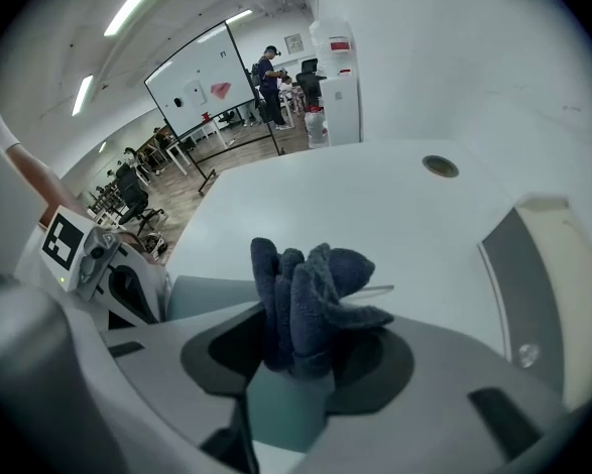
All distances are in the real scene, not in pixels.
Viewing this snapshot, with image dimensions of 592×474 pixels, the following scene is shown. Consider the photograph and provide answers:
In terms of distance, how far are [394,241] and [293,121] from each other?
342.5 cm

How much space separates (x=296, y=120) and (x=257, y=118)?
1.060 m

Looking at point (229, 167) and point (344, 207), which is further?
point (229, 167)

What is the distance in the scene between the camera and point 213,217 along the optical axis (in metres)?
0.260

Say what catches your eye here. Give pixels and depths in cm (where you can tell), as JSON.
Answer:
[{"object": "teal cover", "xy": [204, 298], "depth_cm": 16.1}, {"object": "grey flat slab", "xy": [523, 274]}, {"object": "bunched dark blue cloth", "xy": [311, 306], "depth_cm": 7.3}]

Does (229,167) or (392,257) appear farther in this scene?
(229,167)

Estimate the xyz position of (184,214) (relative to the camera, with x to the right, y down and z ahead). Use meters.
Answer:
(-1.486, -0.283, 1.739)

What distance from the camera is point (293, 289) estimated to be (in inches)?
3.10

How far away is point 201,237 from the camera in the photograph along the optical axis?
0.238 m

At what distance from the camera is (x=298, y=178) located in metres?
0.256

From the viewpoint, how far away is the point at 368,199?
7.50 inches

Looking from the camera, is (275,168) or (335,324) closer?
(335,324)

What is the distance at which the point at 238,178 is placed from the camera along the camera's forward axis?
0.320 metres

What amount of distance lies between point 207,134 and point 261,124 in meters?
1.806

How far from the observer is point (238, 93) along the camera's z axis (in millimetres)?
1082

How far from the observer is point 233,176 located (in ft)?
1.086

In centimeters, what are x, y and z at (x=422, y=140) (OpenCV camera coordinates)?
(27.6, -20.6, 23.6)

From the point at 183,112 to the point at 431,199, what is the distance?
222.0 cm
